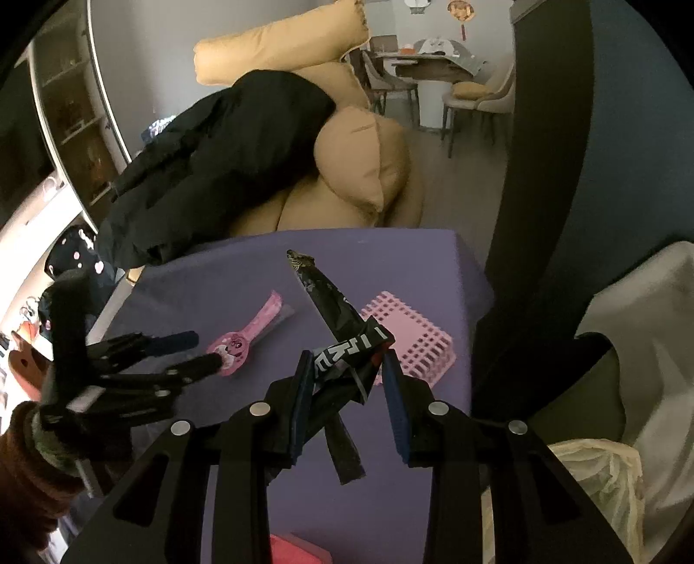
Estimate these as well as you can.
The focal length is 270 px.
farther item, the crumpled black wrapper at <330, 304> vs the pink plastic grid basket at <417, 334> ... pink plastic grid basket
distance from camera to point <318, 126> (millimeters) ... 509
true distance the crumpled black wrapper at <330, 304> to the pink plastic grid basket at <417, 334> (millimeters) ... 76
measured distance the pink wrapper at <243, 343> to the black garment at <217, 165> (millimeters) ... 392
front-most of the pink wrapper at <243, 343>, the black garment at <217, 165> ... pink wrapper
